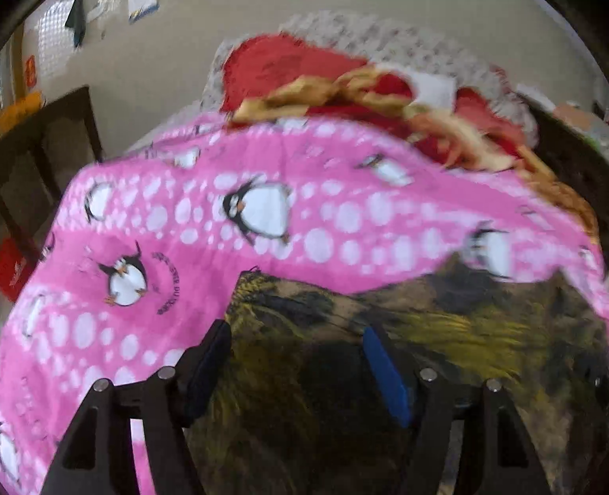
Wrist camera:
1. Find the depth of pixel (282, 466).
6.9 centimetres
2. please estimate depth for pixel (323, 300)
13.4 centimetres
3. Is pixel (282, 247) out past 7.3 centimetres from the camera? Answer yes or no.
yes
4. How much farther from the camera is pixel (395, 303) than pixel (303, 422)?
4.9 centimetres
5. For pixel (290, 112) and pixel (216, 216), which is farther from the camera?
pixel (290, 112)
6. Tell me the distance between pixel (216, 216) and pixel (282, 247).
5.4 centimetres
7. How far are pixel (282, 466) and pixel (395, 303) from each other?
10.7 centimetres
